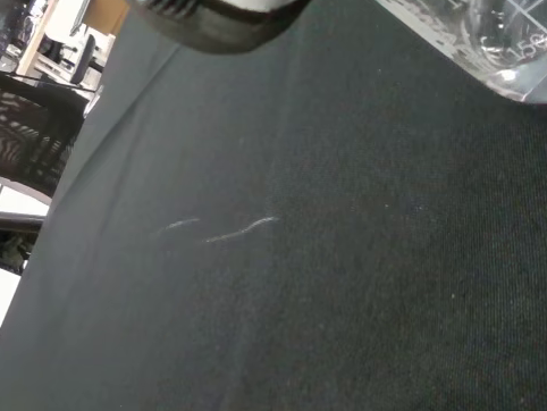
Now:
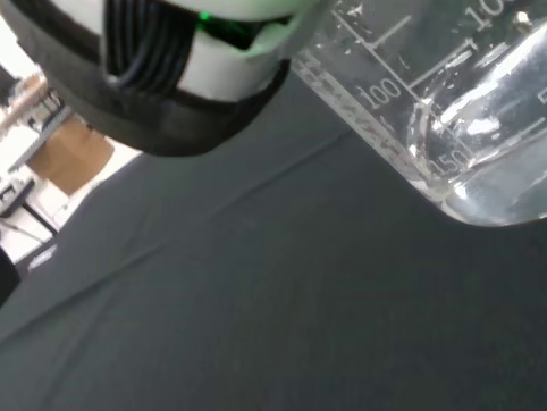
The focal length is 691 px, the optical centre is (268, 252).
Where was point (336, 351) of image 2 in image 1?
[325, 90]
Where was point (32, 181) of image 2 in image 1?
[91, 38]
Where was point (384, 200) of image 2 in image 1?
out of view
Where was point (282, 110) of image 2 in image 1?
out of view
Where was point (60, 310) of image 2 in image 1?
[107, 144]
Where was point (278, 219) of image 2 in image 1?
out of view
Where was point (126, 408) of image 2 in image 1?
[159, 214]
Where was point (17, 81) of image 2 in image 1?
out of view
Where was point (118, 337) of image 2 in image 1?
[150, 152]
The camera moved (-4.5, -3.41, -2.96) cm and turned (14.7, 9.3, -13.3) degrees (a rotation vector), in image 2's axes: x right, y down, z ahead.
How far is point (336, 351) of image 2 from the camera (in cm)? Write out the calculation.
In image 1: (325, 90)
Lens distortion: small
Corrected for the turn = (325, 90) rotated by (-14.7, -9.3, 13.3) degrees = (227, 273)
Disparity in x = 227 − 336 = -109 px
Pixels from centre = 227 − 268 = -41 px
Depth = (focal length × move right − pixels from centre × move ahead) / disparity = (691 × (-4.5) − (-41) × (-2.96)) / (-109) = (-3109.5 − 121.36) / (-109) = -3230.86 / (-109) = 29.6 cm
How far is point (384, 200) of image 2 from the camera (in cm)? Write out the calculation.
In image 1: out of view, so can't triangulate
Depth by eye ≈ 37.1 cm
